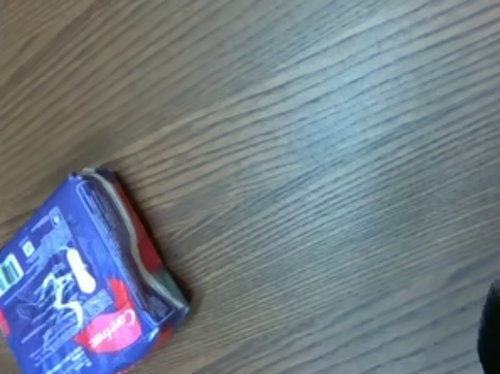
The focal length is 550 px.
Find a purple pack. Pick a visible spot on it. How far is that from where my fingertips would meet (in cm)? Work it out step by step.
Where the fingertips would meet: at (212, 309), depth ~ 9.5 cm
Purple pack: at (74, 285), depth ~ 36.4 cm
Forward = object depth - fingertip depth = 36.4 - 9.5 = 26.9 cm
Right of the fingertips ~ -9.3 cm
Down from the fingertips ~ 8.3 cm
Distance = sqrt(forward**2 + right**2 + down**2) = sqrt(26.9**2 + (-9.3)**2 + 8.3**2) = 29.6 cm
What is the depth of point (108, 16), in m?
0.43
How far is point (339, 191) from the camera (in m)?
0.36
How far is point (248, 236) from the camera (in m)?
0.39
